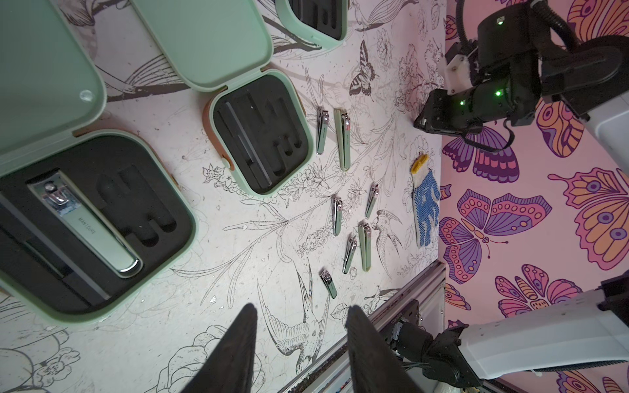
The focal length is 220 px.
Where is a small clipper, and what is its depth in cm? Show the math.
Position in the image: (363, 228)
Edge pixels: (364, 222), (364, 271)
Span in pixels = 271 - 222 = 49 px
Physical span ≈ 8.4 cm
Distance = focal length × physical span / span in pixels = 220 × 8.4 / 49 = 37.7 cm
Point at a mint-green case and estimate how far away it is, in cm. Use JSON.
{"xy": [53, 94], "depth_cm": 13.3}
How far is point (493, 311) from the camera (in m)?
0.60
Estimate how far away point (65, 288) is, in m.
0.15
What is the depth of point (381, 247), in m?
0.44
